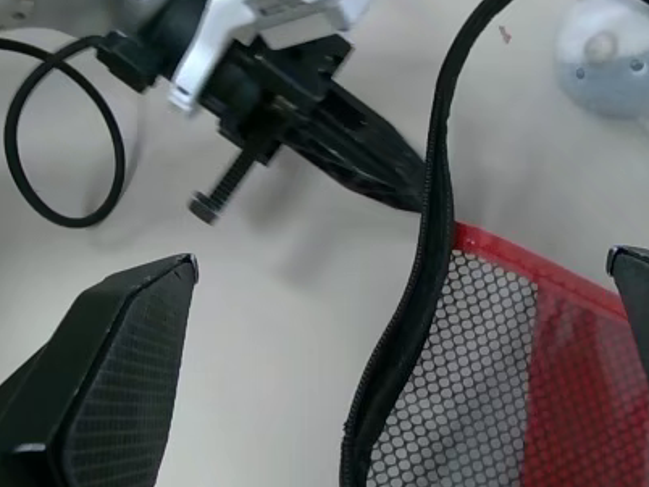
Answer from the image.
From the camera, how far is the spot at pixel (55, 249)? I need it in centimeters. 29.2
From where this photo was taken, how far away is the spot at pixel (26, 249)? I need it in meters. 0.293
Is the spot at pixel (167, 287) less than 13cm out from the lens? Yes.
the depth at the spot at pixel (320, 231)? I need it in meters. 0.290
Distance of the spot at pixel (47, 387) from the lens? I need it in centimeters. 6.6
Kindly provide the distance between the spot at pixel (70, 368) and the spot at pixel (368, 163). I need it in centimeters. 19.2
